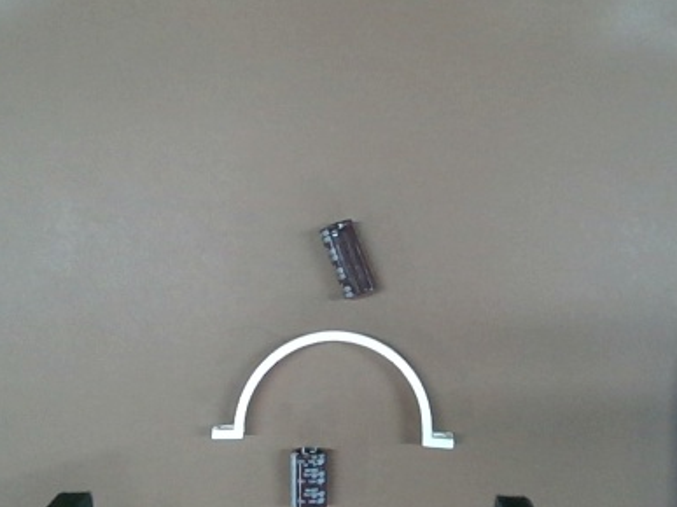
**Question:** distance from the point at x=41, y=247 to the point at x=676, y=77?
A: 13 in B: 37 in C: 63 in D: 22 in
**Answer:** D

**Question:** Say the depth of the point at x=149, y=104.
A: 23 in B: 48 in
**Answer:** A

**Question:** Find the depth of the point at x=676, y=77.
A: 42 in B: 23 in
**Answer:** B

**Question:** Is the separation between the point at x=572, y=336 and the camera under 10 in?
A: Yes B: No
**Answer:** B

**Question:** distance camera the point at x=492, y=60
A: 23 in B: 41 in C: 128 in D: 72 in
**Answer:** A

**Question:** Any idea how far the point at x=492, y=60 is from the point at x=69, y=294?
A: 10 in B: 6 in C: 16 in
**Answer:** C

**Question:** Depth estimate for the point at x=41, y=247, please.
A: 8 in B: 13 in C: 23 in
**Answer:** C

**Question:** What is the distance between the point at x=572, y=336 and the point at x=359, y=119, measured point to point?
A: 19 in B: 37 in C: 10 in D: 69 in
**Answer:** C

